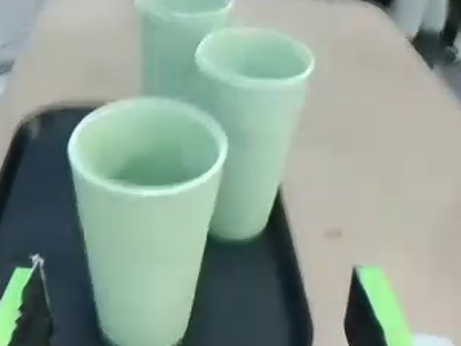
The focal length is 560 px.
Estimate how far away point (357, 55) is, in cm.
78.6
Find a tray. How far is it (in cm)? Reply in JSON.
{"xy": [248, 339], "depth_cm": 38.1}
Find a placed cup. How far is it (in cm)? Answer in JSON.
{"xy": [146, 155], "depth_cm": 35.8}
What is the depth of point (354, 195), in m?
0.53
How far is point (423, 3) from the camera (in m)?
1.74
